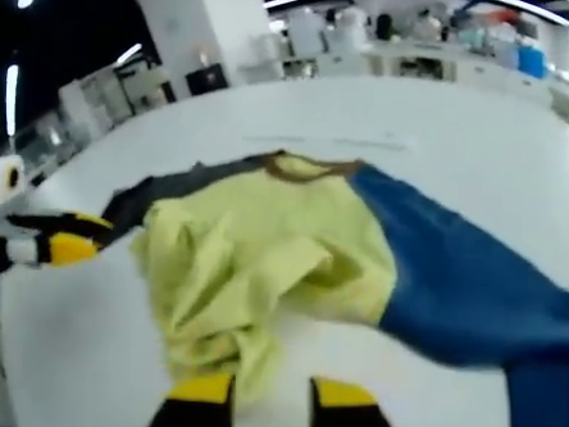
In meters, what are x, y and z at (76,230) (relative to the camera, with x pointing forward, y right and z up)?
(0.237, -0.233, -0.010)

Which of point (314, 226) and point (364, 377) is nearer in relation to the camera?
point (364, 377)

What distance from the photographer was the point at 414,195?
25.6cm

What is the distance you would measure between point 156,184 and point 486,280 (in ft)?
1.543

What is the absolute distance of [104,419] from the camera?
122 millimetres

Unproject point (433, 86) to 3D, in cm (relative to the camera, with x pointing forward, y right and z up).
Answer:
(65.4, 44.5, 39.5)

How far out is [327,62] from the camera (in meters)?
2.067

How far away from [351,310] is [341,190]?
0.148 meters

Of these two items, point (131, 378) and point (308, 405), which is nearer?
point (308, 405)

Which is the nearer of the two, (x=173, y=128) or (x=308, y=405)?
(x=308, y=405)

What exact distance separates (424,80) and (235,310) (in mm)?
918

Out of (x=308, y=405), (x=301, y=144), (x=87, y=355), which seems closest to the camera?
(x=308, y=405)

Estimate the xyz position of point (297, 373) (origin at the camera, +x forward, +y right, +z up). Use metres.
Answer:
(0.141, 0.009, -0.096)

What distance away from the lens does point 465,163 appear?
0.295 metres

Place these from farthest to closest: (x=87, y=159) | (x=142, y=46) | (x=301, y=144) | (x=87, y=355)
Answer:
(x=142, y=46) > (x=87, y=159) > (x=301, y=144) > (x=87, y=355)

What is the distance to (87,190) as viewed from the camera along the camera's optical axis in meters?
0.577

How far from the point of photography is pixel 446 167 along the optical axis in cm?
29.4

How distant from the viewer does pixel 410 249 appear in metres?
0.201

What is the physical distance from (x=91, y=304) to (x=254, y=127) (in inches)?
17.90

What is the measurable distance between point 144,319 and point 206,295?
92 mm

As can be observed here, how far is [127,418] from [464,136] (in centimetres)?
54.5

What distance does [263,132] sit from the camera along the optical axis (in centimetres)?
50.8

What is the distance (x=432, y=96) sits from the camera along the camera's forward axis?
1.837ft
